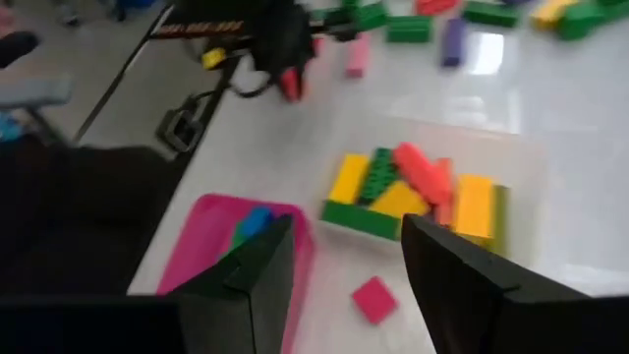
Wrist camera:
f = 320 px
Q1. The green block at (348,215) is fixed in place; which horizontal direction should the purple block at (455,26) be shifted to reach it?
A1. left

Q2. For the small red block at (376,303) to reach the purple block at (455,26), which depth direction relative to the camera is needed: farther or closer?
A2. farther

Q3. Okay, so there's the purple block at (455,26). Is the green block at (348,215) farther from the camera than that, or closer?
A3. closer

